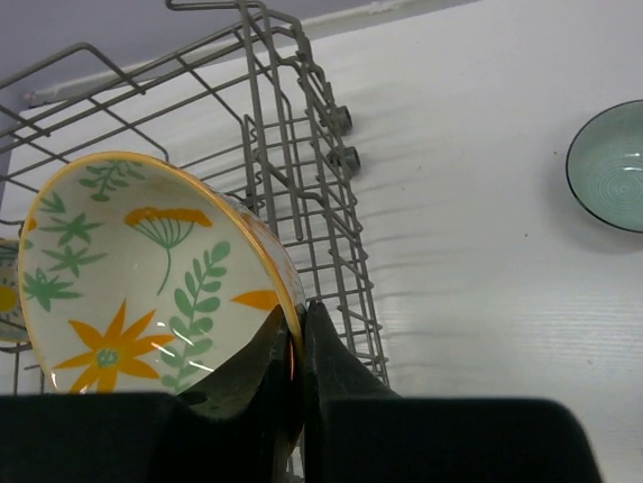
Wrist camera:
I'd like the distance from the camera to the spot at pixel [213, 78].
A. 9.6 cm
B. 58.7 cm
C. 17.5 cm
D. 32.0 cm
B
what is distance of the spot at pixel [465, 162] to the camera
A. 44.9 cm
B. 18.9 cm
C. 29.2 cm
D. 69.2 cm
A
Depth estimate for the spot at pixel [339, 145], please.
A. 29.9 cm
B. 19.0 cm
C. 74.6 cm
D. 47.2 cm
D
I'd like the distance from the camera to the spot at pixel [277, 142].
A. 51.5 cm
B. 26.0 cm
A
